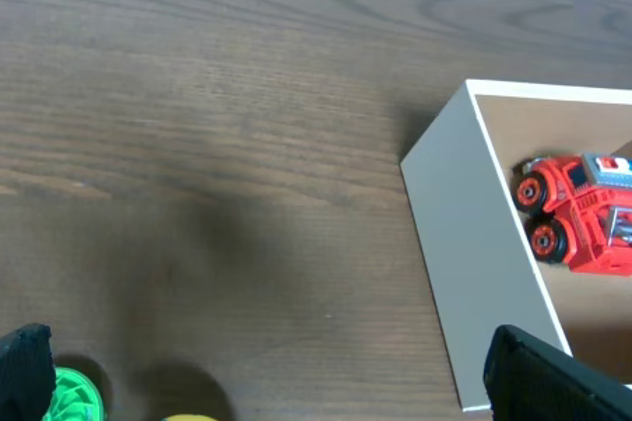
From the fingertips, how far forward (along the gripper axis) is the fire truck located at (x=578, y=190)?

Approximately 21.9cm

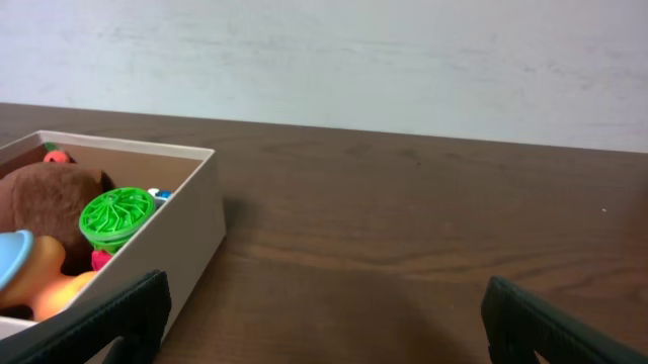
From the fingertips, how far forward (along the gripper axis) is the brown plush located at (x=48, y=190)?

Approximately 15.9cm

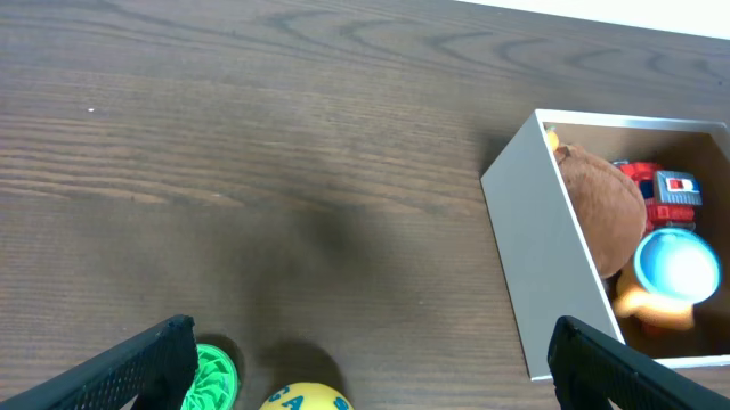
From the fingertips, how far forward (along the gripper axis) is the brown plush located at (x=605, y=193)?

Approximately 17.9cm

